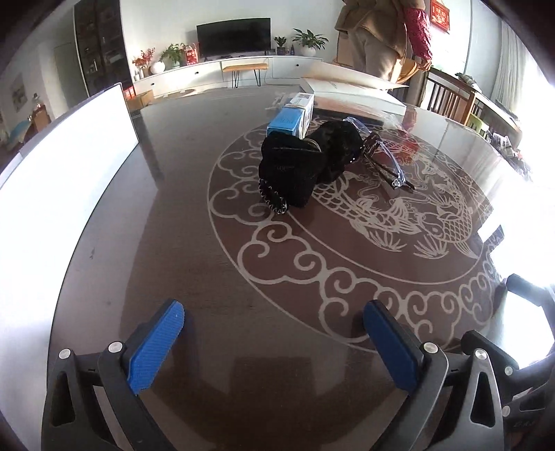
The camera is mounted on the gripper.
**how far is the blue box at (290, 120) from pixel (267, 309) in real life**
roughly 6 in

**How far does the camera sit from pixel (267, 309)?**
The camera is 4 in from pixel (267, 309).

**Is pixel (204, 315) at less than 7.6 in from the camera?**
Yes

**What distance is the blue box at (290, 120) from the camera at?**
That's 6 in.

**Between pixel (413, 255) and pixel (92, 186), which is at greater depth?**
Pixel (92, 186) sits farther back.

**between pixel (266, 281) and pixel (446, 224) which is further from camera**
That would be pixel (446, 224).

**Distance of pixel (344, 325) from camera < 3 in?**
No

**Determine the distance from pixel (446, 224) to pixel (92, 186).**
Around 14 in, point to point.

